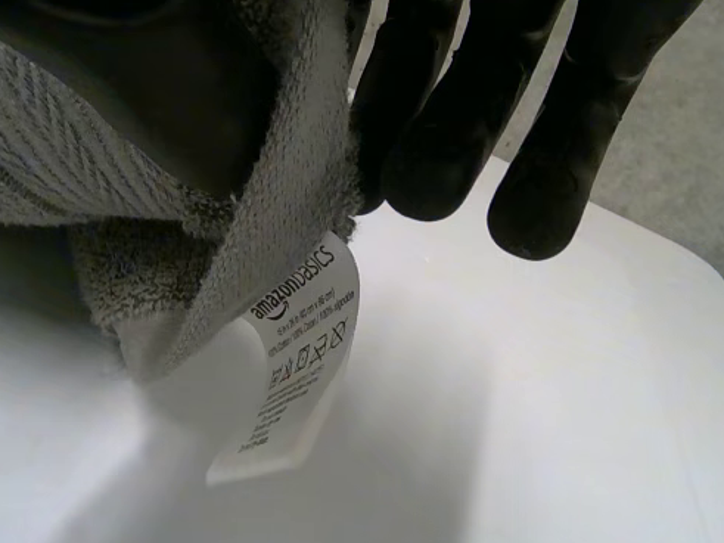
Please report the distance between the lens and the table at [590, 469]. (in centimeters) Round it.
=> 23 cm.
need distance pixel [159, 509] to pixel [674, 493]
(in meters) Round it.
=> 0.20 m.
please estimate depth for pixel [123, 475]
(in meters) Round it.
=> 0.15 m.
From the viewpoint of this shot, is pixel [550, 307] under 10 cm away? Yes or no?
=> No.
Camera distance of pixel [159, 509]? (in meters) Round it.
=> 0.15 m.
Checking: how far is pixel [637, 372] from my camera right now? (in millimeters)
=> 312 mm.
